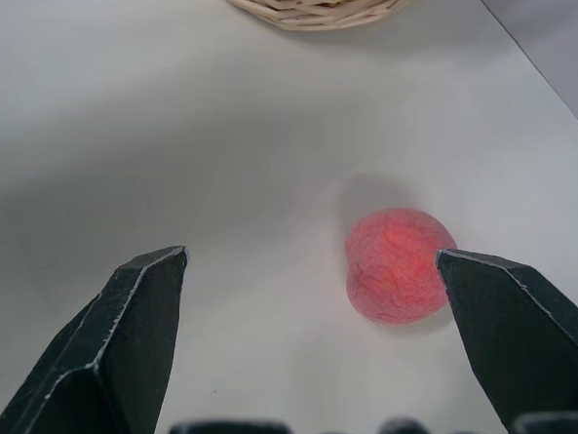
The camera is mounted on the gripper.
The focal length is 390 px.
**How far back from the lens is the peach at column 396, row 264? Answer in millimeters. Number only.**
168

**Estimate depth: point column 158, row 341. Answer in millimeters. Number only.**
77

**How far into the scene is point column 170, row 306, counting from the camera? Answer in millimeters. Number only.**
86

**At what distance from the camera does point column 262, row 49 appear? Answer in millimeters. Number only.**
248

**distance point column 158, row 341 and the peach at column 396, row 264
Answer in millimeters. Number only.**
117

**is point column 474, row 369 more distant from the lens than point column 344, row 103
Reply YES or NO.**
NO

